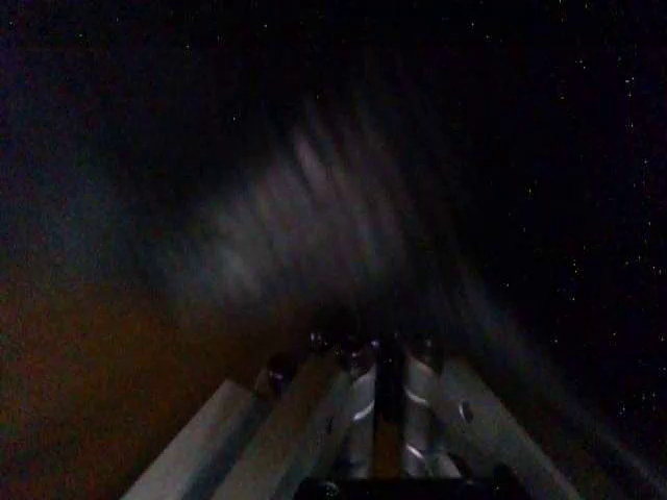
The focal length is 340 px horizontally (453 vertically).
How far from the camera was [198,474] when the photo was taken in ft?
0.198

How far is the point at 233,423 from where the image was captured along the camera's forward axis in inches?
2.76

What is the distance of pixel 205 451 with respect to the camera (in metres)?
0.064
